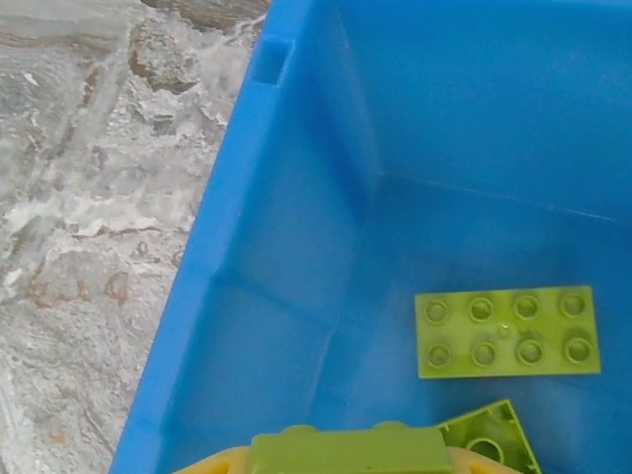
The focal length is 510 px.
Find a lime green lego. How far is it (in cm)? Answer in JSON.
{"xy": [497, 333], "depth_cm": 18.3}
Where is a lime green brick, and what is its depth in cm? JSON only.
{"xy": [490, 432], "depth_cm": 17.6}
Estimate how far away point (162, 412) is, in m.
0.109
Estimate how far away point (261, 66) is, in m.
0.120
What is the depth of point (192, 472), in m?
0.078
